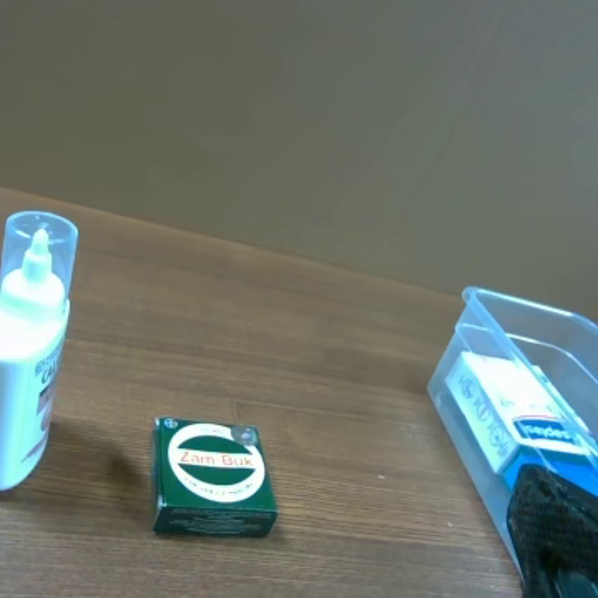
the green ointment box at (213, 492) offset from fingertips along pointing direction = 0.139 metres
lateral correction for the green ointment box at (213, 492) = left
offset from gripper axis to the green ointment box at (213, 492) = 0.021 metres left / 0.142 metres down
